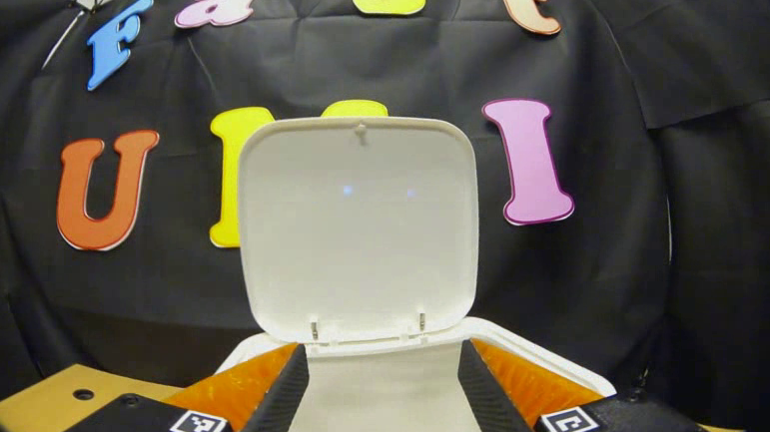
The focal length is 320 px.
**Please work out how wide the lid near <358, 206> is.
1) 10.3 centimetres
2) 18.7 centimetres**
2

